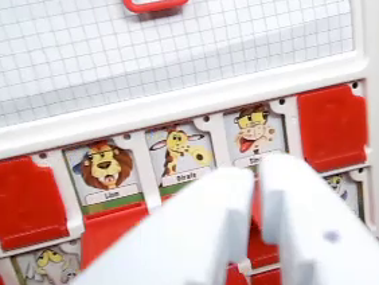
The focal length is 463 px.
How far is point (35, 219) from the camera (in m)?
0.176
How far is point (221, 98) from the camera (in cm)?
17.5
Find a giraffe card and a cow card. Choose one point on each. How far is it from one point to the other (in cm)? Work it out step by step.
Giraffe card: pixel (181, 152), depth ≈ 18.8 cm
Cow card: pixel (254, 133), depth ≈ 19.2 cm
Gap in the image plane ≈ 3.1 cm
Depth gap = 19.2 − 18.8 = 0.4 cm
Straight-line distance = √(gap in the image plane² + depth gap²) = √(3.1² + 0.4²) = 3.1 cm
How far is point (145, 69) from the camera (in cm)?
16.9
